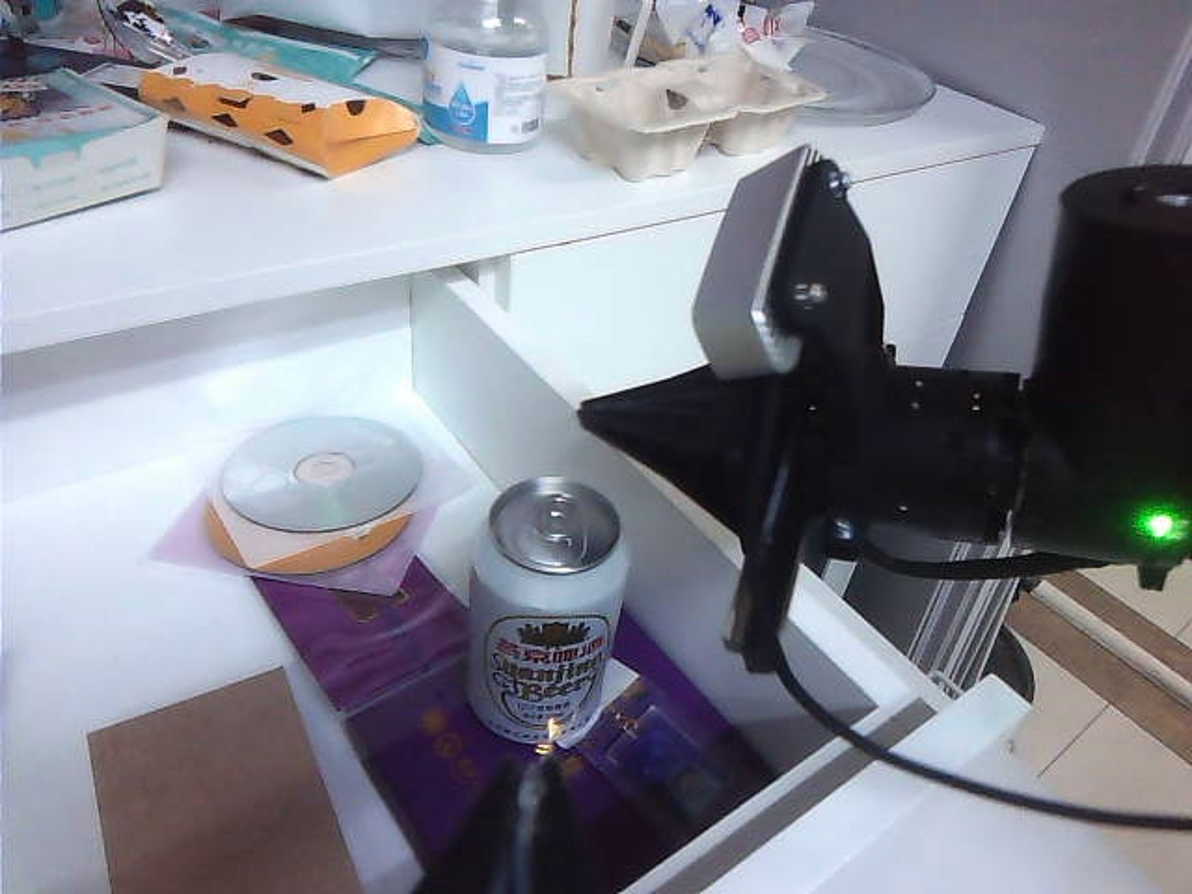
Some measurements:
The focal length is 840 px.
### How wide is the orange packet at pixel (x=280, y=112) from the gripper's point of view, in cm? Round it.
5

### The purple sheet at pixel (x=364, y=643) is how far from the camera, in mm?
435

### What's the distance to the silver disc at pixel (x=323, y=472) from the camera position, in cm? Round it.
54

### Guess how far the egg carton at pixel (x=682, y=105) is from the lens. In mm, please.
615

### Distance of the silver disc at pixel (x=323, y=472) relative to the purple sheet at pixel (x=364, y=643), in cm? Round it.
15

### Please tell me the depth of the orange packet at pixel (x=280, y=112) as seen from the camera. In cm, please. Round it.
51

